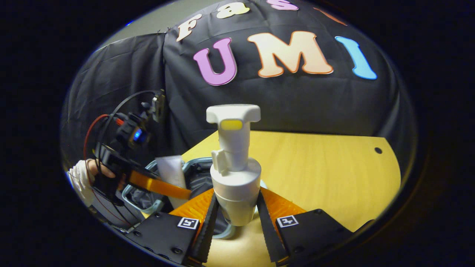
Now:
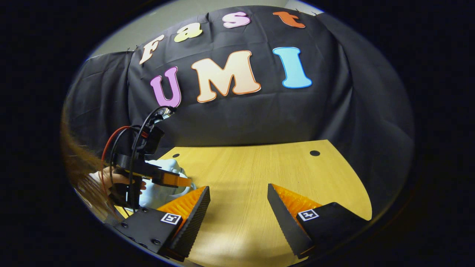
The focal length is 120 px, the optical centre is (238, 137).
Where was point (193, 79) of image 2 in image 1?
[252, 52]
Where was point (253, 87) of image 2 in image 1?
[325, 68]
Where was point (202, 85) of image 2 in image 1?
[265, 58]
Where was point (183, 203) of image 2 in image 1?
on the gripper
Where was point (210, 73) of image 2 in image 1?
[274, 48]
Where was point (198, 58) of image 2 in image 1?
[254, 32]
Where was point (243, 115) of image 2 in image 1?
[313, 98]
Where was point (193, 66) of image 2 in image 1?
[249, 38]
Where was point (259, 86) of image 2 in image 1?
[331, 69]
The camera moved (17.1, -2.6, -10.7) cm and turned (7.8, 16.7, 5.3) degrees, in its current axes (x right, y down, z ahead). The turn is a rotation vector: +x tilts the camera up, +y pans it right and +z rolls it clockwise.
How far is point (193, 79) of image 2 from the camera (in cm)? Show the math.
Same point in image 1: (252, 52)
Lens distortion: too large to triangulate
Depth by eye ≈ 66.8 cm
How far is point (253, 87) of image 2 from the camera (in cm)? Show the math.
Same point in image 1: (325, 68)
Lens distortion: too large to triangulate
Depth by eye ≈ 63.0 cm
